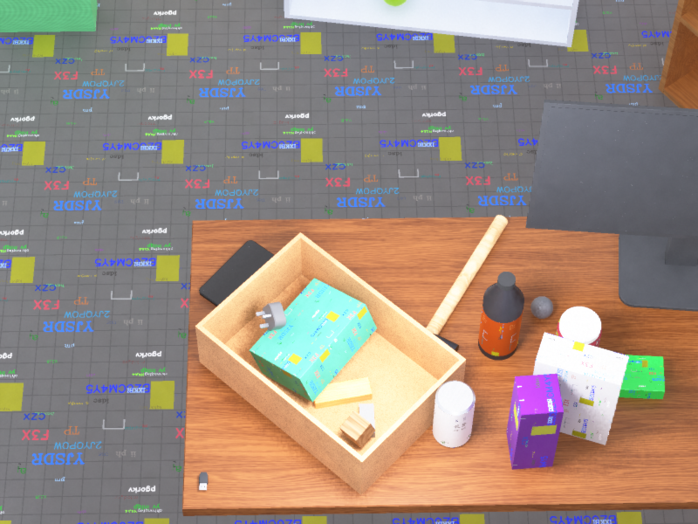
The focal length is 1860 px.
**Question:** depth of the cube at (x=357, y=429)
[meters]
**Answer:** Its depth is about 3.11 m.

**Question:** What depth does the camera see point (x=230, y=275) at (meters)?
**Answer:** Its depth is about 3.33 m.

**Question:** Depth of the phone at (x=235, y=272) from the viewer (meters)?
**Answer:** 3.33 m or so.

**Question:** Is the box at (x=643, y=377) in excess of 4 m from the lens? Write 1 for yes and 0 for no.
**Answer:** 0

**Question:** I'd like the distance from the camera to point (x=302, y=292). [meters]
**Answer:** 3.21 m from the camera.

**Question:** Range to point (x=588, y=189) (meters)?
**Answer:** It's about 3.16 m away.

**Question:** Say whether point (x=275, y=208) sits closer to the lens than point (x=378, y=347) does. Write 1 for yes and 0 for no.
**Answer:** 0

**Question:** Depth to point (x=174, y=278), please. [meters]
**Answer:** 4.32 m, roughly.

